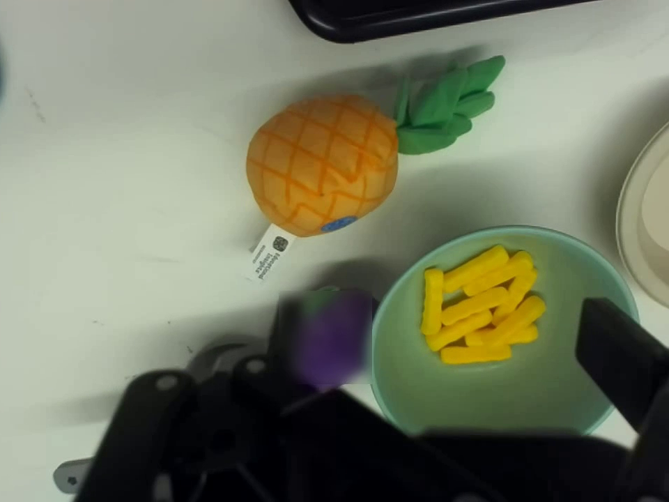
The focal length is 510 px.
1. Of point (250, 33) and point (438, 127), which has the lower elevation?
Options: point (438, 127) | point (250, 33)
point (250, 33)
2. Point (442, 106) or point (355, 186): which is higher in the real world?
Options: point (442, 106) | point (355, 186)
point (355, 186)
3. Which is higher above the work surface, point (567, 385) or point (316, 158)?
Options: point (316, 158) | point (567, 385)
point (316, 158)
